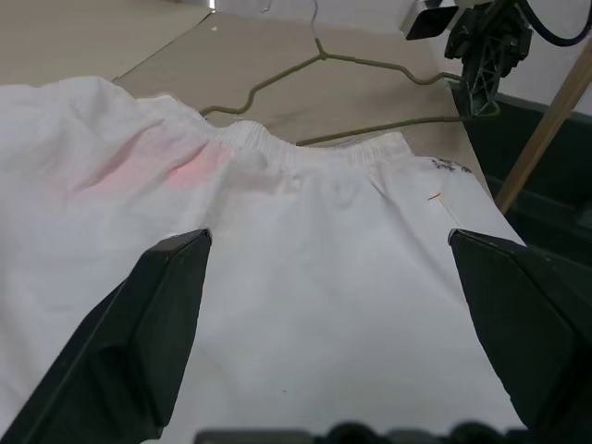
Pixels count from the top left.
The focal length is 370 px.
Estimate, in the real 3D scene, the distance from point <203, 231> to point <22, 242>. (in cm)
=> 16.5 cm.
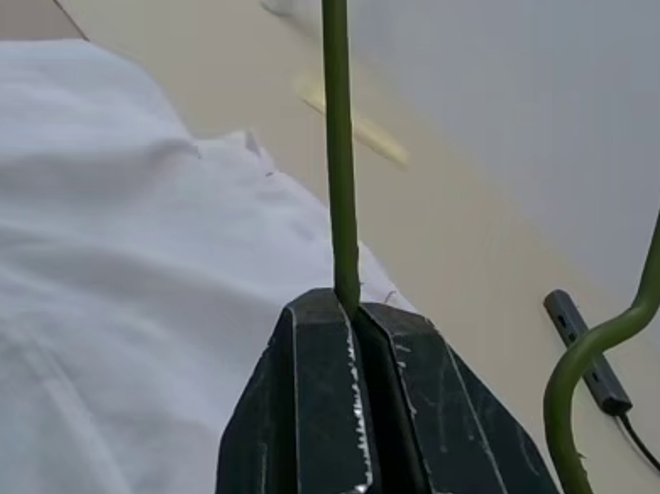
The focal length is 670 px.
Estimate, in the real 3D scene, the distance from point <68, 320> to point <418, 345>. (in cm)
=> 19.7 cm.
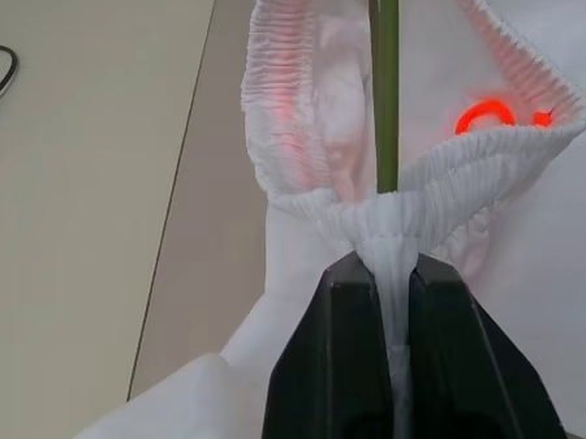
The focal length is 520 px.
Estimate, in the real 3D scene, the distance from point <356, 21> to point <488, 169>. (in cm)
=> 7.4 cm.
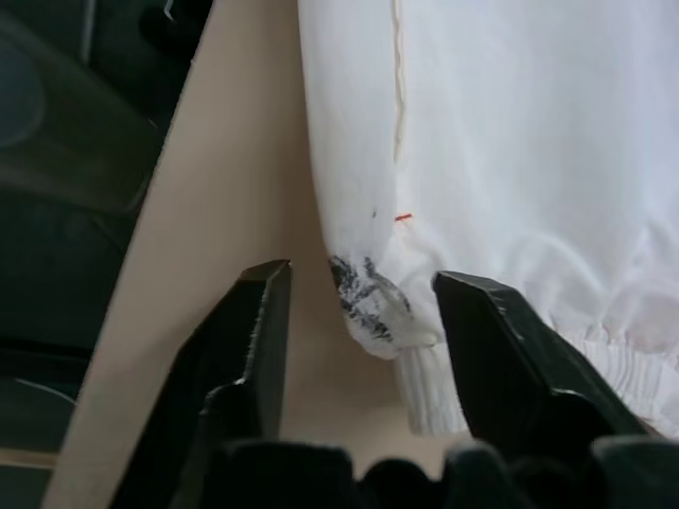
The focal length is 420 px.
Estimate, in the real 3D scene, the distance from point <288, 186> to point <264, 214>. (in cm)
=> 1.1 cm.
